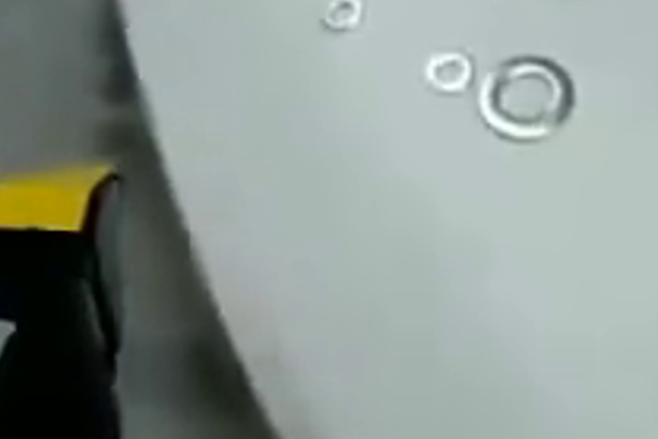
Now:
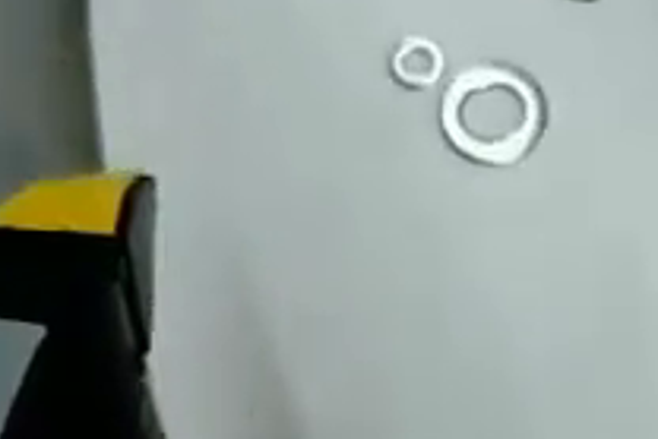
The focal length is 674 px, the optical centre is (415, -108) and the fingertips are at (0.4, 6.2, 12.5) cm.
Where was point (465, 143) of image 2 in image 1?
[505, 126]
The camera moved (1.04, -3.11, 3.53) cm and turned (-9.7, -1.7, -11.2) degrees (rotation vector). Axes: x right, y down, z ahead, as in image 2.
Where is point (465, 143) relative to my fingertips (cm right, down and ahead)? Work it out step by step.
In image 1: (505, 126)
Lens distortion: small
Without the rotation = (505, 126) rotated by (9.7, 1.7, 11.2) degrees = (486, 20)
Parallax in y = 20 - 143 = -123 px
Pixels from centre = 20 - (-108) = 128 px
Depth = (focal length * move down - pixels from centre * move ahead) / parallax = (674 * (-3.11) - 128 * 3.53) / (-123) = (-2096.14 - 451.84) / (-123) = -2547.98 / (-123) = 20.7 cm
Right of the camera ≈ 1.6 cm
Down from the camera ≈ 8.1 cm
From the fingertips = (right, down, depth) - fingertips = (1.6, 8.1, 20.7) - (0.4, 6.2, 12.5) = (1.2, 1.9, 8.2) cm
Between the fingers? no
